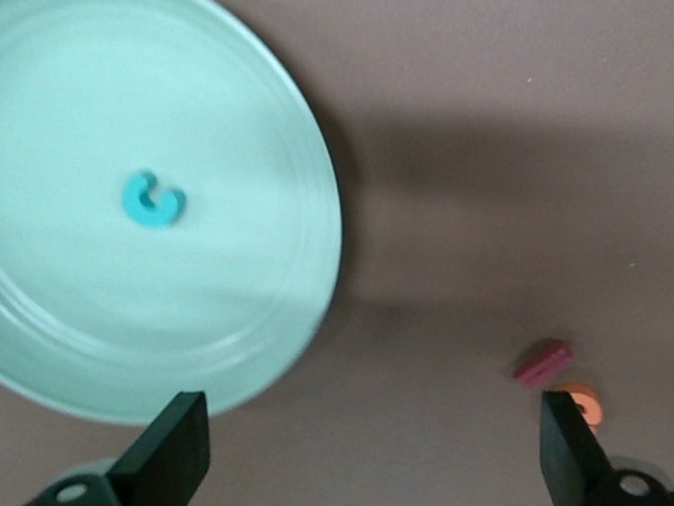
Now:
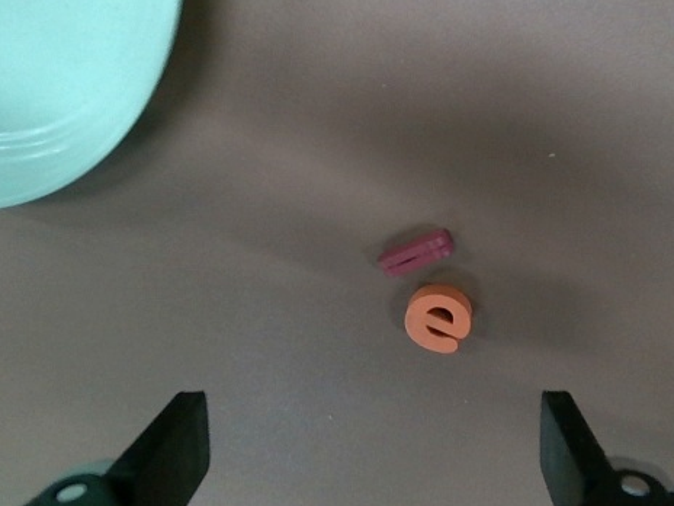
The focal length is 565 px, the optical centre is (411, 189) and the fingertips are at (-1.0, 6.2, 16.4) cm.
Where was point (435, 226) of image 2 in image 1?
[552, 339]
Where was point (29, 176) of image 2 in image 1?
[241, 378]
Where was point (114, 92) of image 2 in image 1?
[293, 294]
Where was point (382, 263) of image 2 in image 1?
[519, 379]
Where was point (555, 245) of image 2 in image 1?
[652, 331]
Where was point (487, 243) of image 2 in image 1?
[597, 343]
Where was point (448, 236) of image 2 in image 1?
[565, 345]
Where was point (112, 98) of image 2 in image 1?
[294, 298]
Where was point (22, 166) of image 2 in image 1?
[232, 371]
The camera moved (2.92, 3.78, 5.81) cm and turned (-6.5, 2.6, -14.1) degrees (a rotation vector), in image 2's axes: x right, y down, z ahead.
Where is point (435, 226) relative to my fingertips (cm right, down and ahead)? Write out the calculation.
In image 1: (552, 339)
Lens distortion: small
Corrected for the turn = (552, 339) rotated by (6.5, -2.6, 14.1) degrees = (490, 297)
Disparity in y = 297 - 226 = 71 px
Pixels from centre = 297 - 189 = 108 px
Depth = (focal length * move down - pixels from centre * move ahead) / disparity = (565 * 3.78 - 108 * 5.81) / 71 = (2135.7 - 627.48) / 71 = 1508.22 / 71 = 21.2 cm
Right of the camera = (x - centre x) * depth / focal length = (435 - 411) * 21.2 / 565 = 0.9 cm
Down from the camera = (y - centre y) * depth / focal length = (226 - 189) * 21.2 / 565 = 1.4 cm
Offset = (right, down, depth) - fingertips = (0.9, 1.4, 21.2) - (-1.0, 6.2, 16.4) = (1.9, -4.8, 4.8) cm
If I closed now, would that point be between the fingertips? no
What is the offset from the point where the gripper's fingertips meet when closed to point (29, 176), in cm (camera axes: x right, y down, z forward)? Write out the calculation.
In image 1: (241, 378)
Lens distortion: small
Corrected for the turn = (241, 378) rotated by (6.5, -2.6, 14.1) degrees = (185, 263)
Disparity in x = 185 - 29 = 156 px
Pixels from centre = 185 - 411 = -226 px
Depth = (focal length * move right - pixels from centre * move ahead) / disparity = (565 * 2.92 - (-226) * 5.81) / 156 = (1649.8 - (-1313.06)) / 156 = 2962.86 / 156 = 19.0 cm
Right of the camera ≈ -13.0 cm
Down from the camera ≈ -0.4 cm
Offset = (right, down, depth) - fingertips = (-13.0, -0.4, 19.0) - (-1.0, 6.2, 16.4) = (-12.0, -6.6, 2.6) cm
If I closed now, would that point be between the fingertips? no
